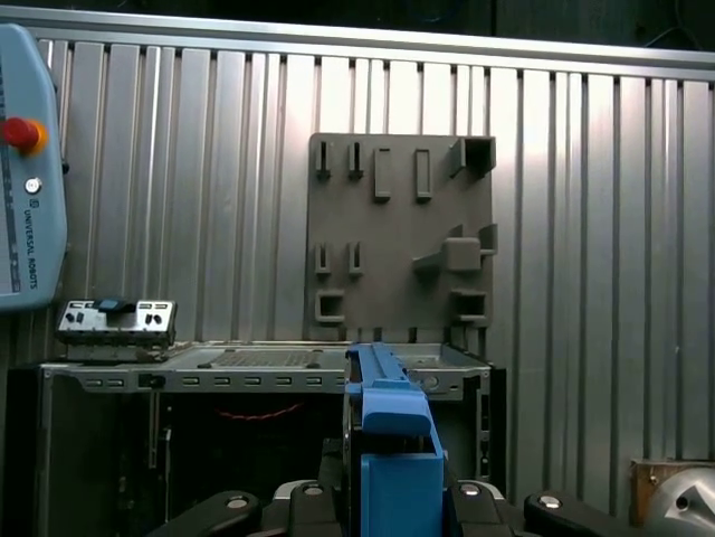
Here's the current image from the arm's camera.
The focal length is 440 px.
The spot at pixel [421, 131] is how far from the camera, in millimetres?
About 510 millimetres.
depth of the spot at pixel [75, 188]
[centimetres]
About 48.6 centimetres.
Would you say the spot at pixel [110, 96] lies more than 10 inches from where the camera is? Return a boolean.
True
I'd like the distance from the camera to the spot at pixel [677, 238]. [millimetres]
About 524 millimetres.
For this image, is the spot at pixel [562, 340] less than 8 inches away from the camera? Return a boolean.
False
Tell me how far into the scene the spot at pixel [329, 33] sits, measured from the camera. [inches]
About 20.0 inches.
